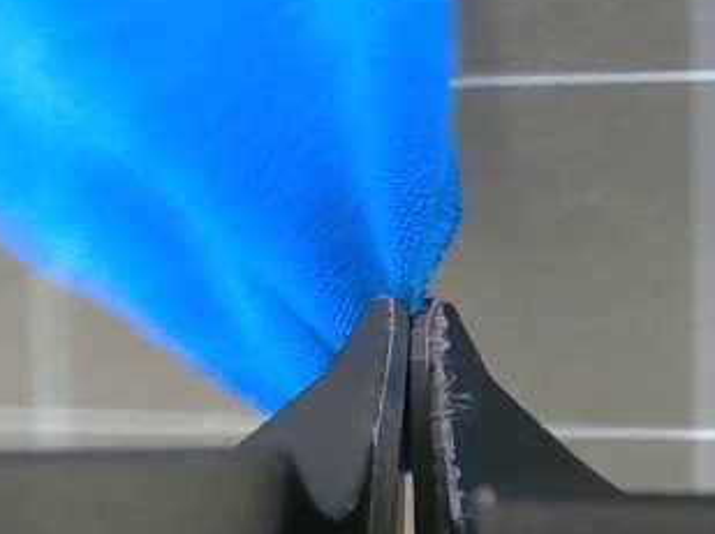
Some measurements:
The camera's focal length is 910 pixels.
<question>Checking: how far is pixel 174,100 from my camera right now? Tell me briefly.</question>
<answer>The depth of pixel 174,100 is 0.271 m.</answer>
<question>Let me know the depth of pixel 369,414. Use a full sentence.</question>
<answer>From where the picture was taken, pixel 369,414 is about 0.097 m away.</answer>
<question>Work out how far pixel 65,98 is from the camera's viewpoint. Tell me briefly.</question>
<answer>The distance between the lens and pixel 65,98 is 0.284 m.</answer>
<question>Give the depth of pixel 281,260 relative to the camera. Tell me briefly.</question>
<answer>Pixel 281,260 lies at roughly 0.256 m from the camera.</answer>
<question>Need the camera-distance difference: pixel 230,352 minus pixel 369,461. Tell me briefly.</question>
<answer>Depth-wise, pixel 230,352 exceeds pixel 369,461 by 0.187 m.</answer>
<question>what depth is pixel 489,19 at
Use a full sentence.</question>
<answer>As far as I can tell, pixel 489,19 is 0.275 m from the camera.</answer>
